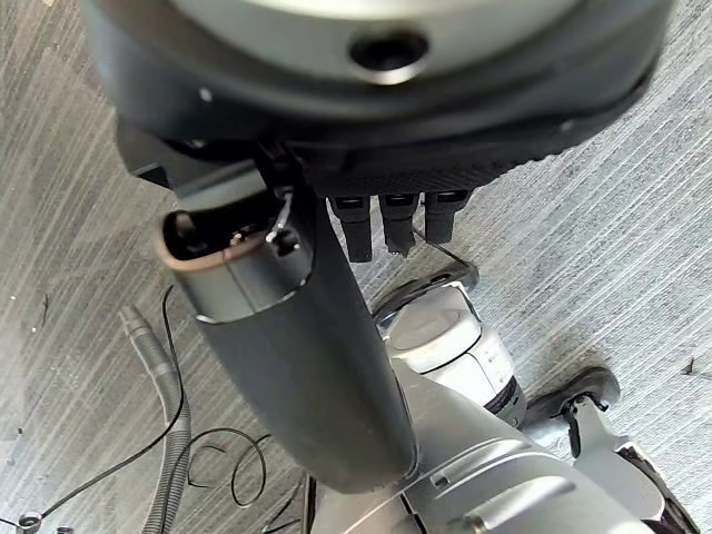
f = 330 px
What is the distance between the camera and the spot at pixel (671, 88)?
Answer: 19.0 inches
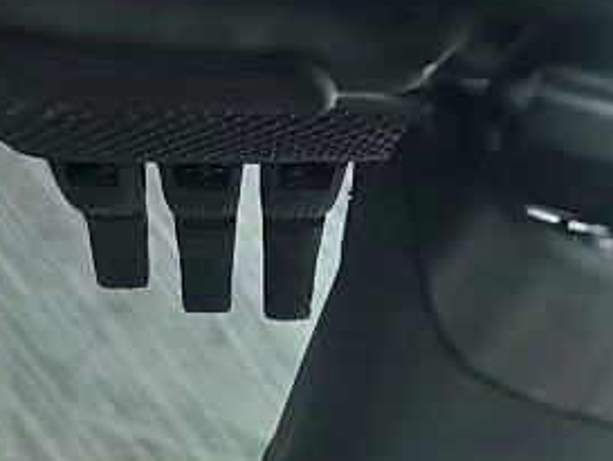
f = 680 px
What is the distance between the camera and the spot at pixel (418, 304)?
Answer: 2.5 inches
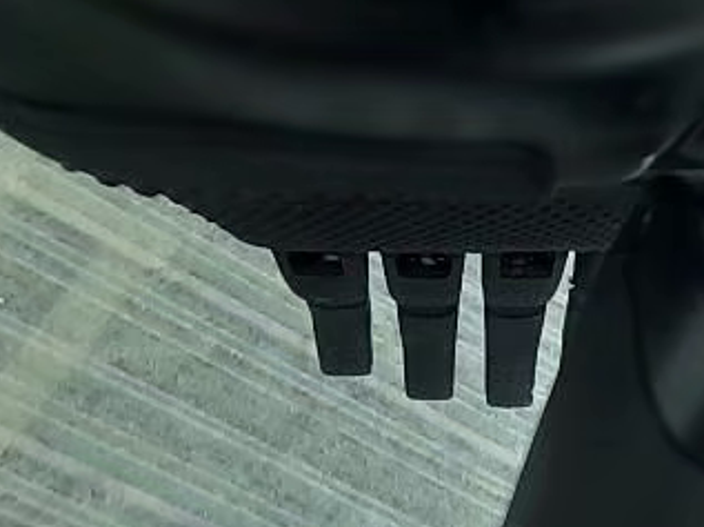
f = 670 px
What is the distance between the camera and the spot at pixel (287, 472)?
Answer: 25.1 inches
